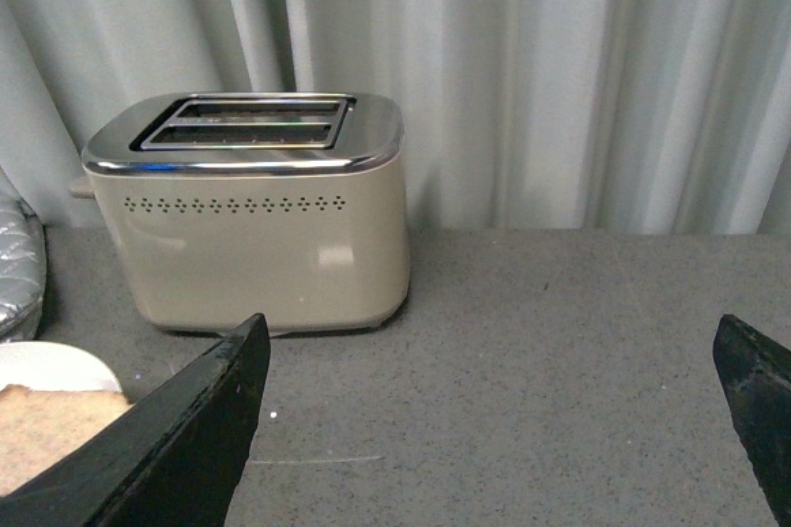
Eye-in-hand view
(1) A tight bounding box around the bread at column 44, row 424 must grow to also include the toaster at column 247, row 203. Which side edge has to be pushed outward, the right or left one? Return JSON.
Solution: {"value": "right"}
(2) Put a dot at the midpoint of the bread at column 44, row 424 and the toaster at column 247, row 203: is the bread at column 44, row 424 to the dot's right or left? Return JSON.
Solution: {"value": "left"}
